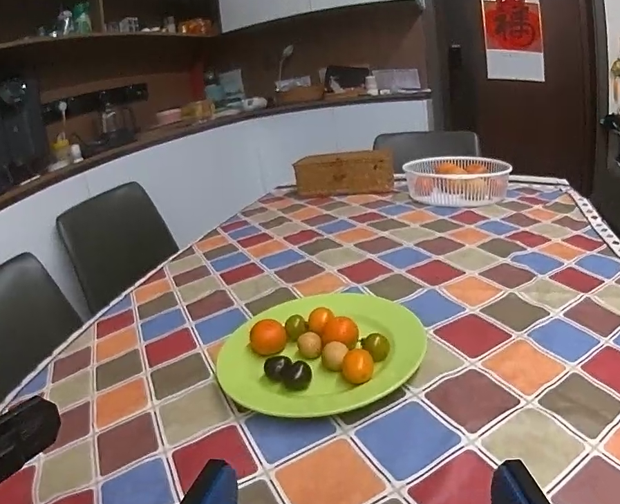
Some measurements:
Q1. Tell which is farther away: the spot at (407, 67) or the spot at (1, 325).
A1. the spot at (407, 67)

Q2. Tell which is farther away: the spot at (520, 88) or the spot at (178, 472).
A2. the spot at (520, 88)

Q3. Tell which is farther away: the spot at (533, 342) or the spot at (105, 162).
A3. the spot at (105, 162)

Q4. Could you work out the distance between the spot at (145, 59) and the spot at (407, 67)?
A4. around 136cm

